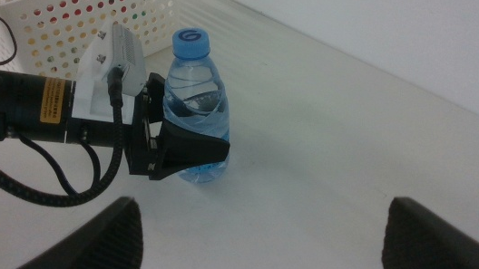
The side offset from the fingertips to the bottle at x=196, y=100 works out to 49 millimetres left.
For the fingertips to be even with the bottle at x=196, y=100, the arm must advance 246 millimetres.
